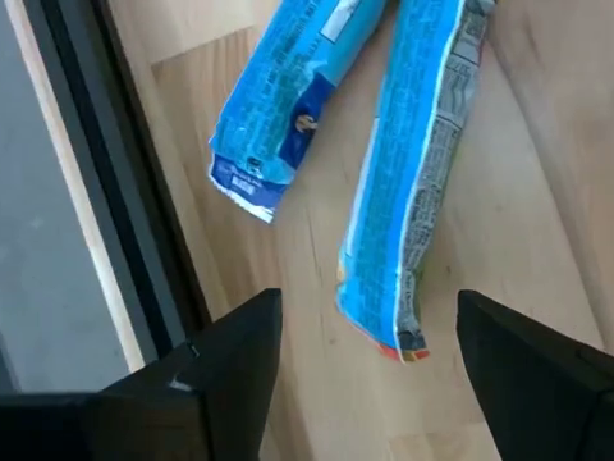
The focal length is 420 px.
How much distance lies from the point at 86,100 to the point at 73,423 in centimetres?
14.7

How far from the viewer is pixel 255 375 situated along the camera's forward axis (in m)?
0.08

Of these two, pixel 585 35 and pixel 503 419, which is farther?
pixel 585 35

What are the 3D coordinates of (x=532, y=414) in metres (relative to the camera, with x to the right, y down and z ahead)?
(0.040, 0.032, 0.070)

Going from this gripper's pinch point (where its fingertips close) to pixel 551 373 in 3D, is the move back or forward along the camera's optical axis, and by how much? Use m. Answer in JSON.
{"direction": "back", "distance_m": 0.044}

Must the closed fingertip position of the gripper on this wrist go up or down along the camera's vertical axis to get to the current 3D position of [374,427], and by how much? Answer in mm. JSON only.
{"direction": "down", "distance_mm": 54}

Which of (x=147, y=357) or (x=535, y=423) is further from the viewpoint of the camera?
(x=147, y=357)

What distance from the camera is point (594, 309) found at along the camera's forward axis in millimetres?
134

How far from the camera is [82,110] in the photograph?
15.4 centimetres

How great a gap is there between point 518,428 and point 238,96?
117mm

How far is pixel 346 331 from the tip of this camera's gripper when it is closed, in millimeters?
47

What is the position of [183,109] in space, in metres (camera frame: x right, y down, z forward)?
(-0.046, -0.045, 0.159)

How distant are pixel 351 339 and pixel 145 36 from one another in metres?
0.14

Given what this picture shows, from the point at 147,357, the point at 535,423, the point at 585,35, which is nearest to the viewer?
the point at 535,423

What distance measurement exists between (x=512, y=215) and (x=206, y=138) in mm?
113

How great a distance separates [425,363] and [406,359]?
27mm

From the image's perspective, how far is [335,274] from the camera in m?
0.15

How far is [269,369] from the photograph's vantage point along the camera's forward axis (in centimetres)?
9.2

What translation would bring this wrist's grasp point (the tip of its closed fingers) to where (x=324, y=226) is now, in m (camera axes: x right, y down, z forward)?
(-0.010, -0.022, 0.043)

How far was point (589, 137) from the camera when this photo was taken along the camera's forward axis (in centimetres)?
13.0

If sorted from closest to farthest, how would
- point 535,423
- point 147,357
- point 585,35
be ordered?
point 535,423 < point 585,35 < point 147,357

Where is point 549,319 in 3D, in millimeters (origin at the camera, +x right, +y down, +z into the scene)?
(84, 31, 137)

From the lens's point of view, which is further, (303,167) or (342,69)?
(303,167)

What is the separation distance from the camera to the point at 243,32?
152 mm

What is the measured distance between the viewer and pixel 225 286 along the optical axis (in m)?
0.16

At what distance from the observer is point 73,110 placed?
0.504 feet

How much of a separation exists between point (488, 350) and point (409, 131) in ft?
0.21
